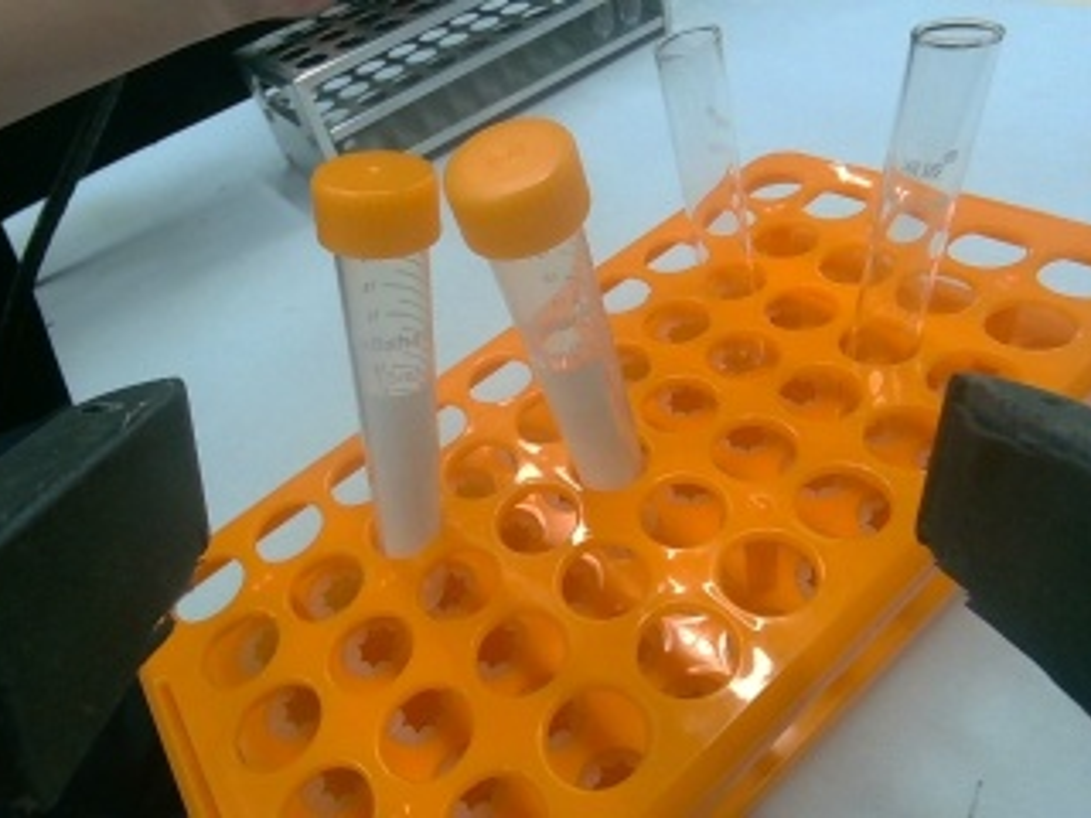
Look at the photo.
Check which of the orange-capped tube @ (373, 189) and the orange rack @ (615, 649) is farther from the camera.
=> the orange rack
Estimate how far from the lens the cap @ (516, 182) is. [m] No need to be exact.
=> 0.11 m
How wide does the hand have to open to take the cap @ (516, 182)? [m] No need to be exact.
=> 0.02 m
